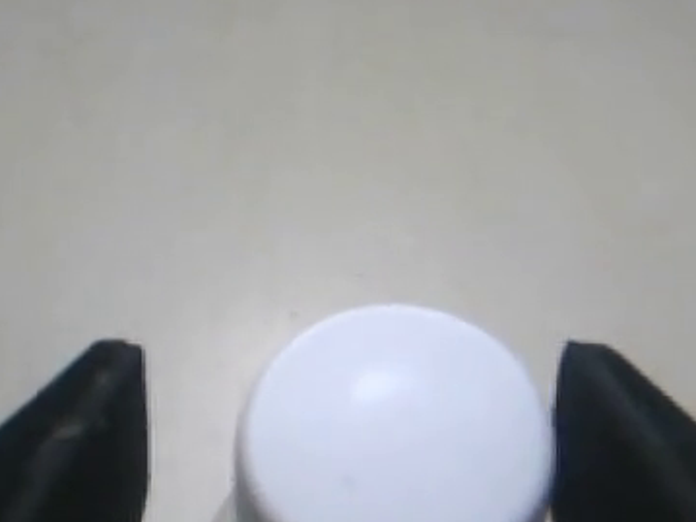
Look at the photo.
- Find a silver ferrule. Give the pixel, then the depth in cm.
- not in view
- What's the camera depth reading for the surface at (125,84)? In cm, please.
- about 41.3 cm
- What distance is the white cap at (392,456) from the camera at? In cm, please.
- about 11.6 cm
